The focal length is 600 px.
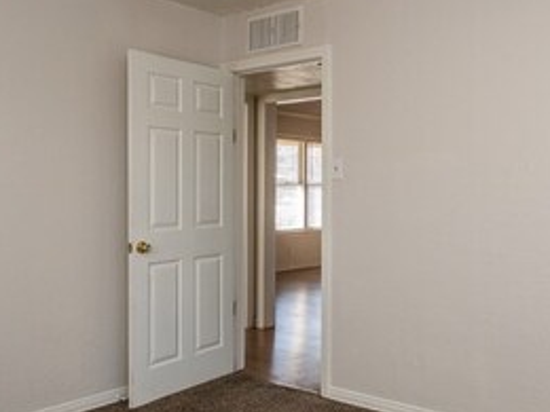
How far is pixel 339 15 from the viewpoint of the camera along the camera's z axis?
3670mm

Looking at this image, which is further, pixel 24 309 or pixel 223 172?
pixel 223 172

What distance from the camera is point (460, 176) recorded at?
311cm

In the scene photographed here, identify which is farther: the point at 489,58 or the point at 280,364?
the point at 280,364

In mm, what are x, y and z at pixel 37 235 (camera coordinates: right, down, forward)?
(-1275, 158, 3627)

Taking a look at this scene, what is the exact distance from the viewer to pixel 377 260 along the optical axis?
138 inches

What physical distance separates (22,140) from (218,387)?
1.91 metres

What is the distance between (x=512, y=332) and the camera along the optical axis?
2.90 metres

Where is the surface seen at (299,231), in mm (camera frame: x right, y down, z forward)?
(461, 402, 9730)

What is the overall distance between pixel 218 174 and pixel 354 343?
149cm

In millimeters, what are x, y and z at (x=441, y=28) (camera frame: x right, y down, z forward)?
(928, -986, 3170)

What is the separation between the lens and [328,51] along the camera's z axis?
12.2ft

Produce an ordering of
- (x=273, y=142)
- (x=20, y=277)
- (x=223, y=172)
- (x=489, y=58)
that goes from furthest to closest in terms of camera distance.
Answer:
(x=273, y=142), (x=223, y=172), (x=20, y=277), (x=489, y=58)

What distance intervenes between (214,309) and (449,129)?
6.71 feet

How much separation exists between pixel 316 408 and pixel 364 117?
1759 millimetres

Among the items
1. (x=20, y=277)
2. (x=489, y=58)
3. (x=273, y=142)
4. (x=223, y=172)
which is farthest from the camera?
(x=273, y=142)

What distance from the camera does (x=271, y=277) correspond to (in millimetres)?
5857

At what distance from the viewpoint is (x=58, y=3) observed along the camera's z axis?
3.66m

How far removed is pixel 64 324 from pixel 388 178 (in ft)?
6.73

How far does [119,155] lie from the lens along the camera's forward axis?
3965mm

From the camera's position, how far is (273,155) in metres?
5.71

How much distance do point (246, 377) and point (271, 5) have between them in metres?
2.55
